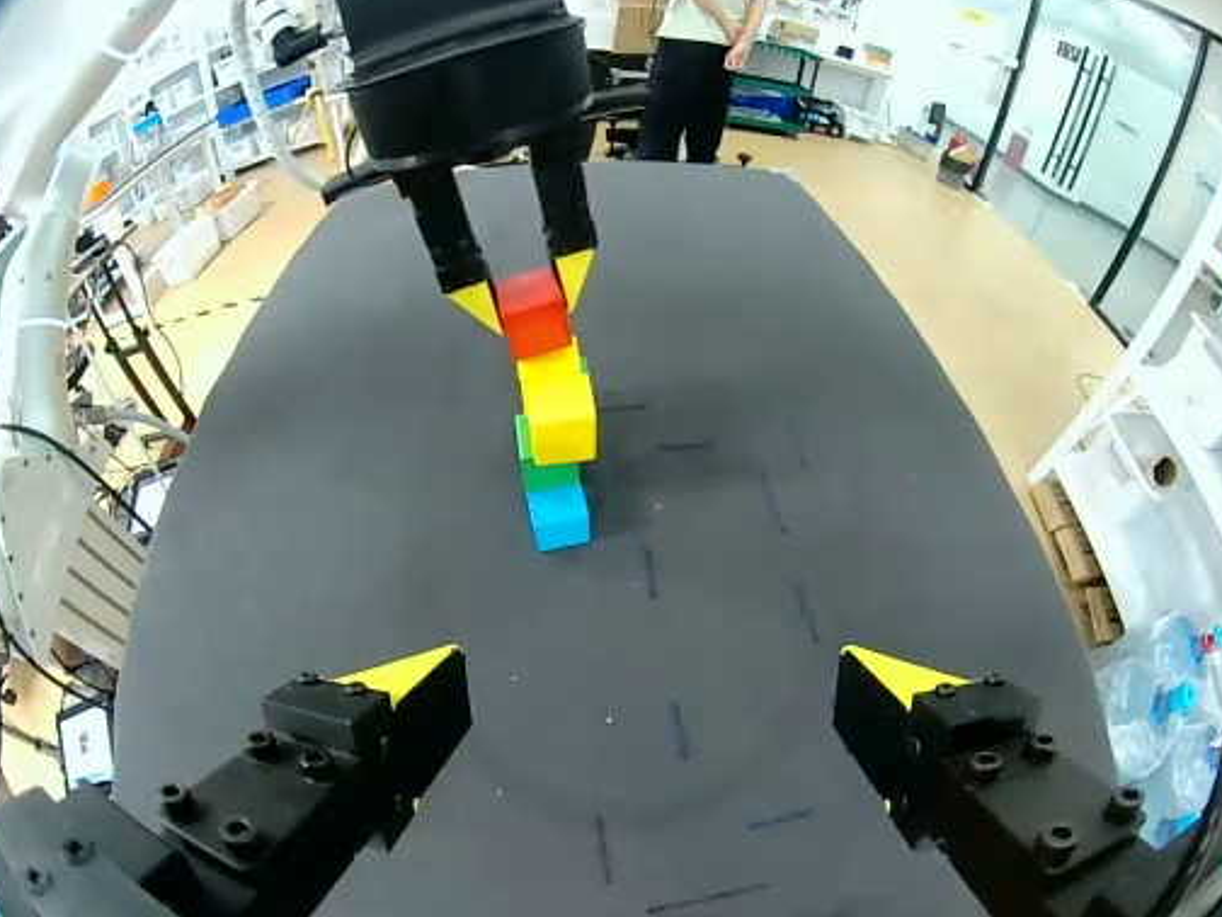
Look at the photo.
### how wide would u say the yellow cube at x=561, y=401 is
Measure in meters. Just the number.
0.030

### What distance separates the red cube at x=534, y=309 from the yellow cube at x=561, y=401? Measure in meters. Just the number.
0.046

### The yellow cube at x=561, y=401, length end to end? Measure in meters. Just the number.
0.041

